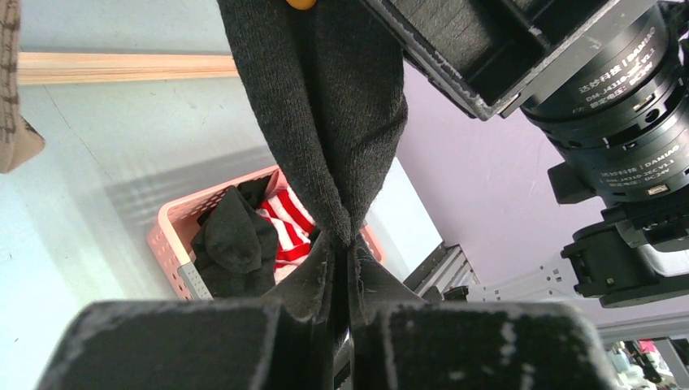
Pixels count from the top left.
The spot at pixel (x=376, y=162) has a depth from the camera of 12.9cm.
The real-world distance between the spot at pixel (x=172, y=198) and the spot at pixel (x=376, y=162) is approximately 40.2cm.
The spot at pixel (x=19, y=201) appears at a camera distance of 34.2cm.
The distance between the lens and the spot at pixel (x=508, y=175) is 83.6cm.
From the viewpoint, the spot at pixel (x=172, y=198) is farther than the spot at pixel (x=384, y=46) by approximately 33.8cm.
